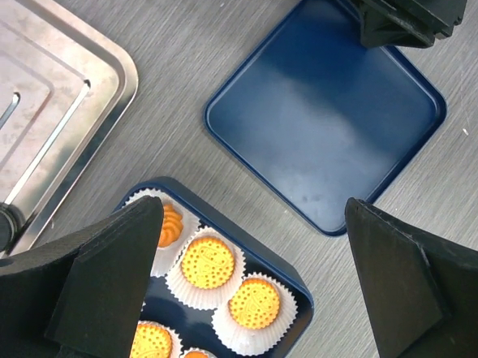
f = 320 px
If the goal is to get the blue lid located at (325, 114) nearer the photo's vertical midline, should I tap its left or right side?
right
From the camera's view, which side of the gripper is the blue lid not on, left or right?
left
